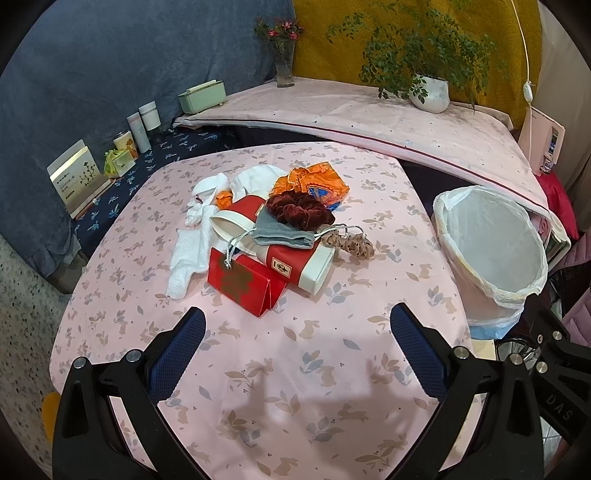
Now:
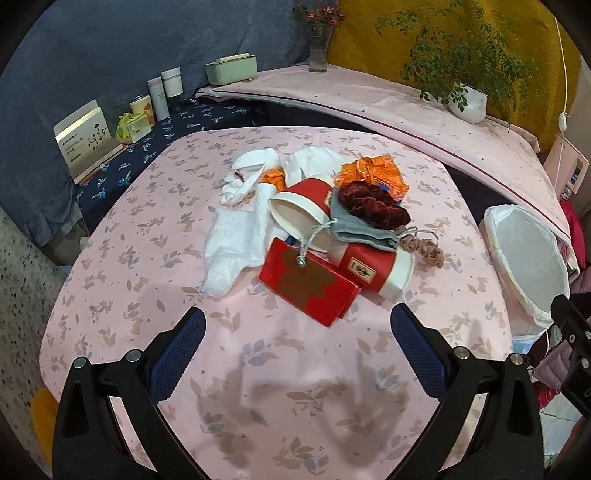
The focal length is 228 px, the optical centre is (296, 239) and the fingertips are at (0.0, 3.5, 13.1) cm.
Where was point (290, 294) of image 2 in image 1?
[229, 292]
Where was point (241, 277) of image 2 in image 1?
[196, 282]
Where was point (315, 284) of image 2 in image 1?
[243, 282]
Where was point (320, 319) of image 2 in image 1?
[252, 311]
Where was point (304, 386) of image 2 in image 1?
[239, 367]
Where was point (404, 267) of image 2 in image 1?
[320, 261]
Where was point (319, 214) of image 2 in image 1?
[248, 225]
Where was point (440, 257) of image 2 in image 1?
[360, 249]
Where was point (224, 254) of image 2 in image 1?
[180, 265]
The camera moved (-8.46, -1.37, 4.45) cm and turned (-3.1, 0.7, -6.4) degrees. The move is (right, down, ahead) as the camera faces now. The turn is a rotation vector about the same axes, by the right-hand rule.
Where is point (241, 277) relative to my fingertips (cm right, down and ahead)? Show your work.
Same point in image 1: (196, 282)
Lens distortion: too large to triangulate
Depth ≈ 24.6 cm
Right of the camera ≈ -6.1 cm
Down from the camera ≈ 4.2 cm
Offset = (right, down, depth) - fingertips = (-6.1, 4.2, 24.6) - (0.0, 3.5, 13.1) = (-6.1, 0.7, 11.5) cm
Between the fingers? no
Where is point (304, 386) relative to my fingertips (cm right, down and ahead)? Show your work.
Same point in image 1: (239, 367)
Lens distortion: too large to triangulate
Depth ≈ 17.1 cm
Right of the camera ≈ 0.7 cm
Down from the camera ≈ 13.0 cm
Offset = (right, down, depth) - fingertips = (0.7, 13.0, 17.1) - (0.0, 3.5, 13.1) = (0.7, 9.5, 4.0) cm
Between the fingers? no
